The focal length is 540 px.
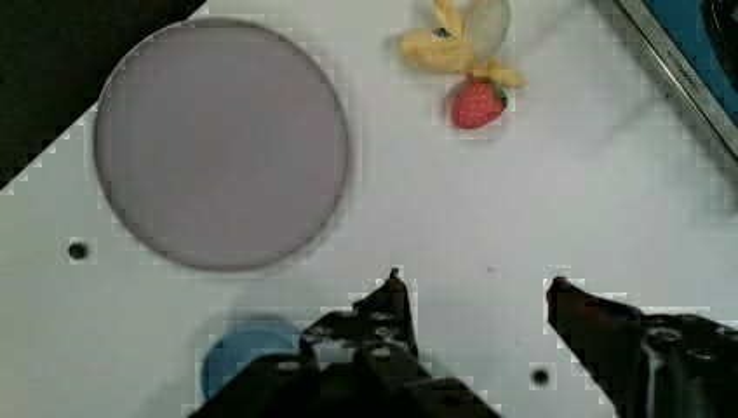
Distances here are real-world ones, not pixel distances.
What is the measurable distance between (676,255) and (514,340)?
0.609 feet

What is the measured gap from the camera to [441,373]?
543 millimetres

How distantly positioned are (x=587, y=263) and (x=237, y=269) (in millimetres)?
353

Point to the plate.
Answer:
(218, 145)

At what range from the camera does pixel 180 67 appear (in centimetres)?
51.4

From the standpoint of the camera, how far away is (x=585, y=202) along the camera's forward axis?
548mm

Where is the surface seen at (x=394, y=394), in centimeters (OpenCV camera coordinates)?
(0.3, 3.1, 8.7)

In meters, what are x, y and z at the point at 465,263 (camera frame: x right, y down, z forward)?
(0.090, 0.062, 0.547)

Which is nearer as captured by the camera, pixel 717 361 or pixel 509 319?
pixel 717 361

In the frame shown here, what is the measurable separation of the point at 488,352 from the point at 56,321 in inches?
17.27

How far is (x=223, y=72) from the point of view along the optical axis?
519 mm

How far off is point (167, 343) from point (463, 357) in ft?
0.984

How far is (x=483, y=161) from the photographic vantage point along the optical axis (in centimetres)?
54.9

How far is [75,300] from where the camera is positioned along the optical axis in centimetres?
54.5

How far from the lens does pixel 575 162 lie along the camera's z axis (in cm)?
54.9

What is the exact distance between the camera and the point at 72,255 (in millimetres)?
544
